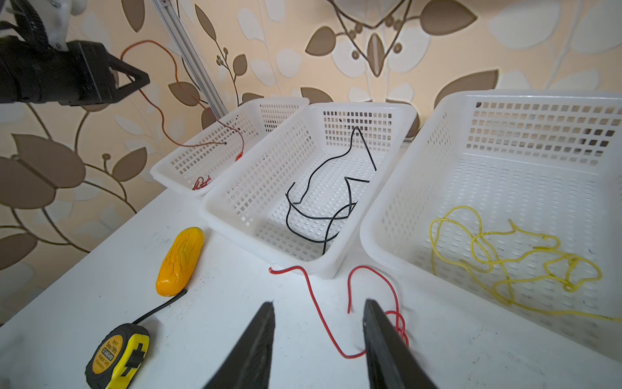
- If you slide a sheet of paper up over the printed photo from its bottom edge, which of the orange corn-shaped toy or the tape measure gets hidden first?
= the tape measure
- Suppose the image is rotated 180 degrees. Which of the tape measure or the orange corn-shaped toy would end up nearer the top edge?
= the tape measure
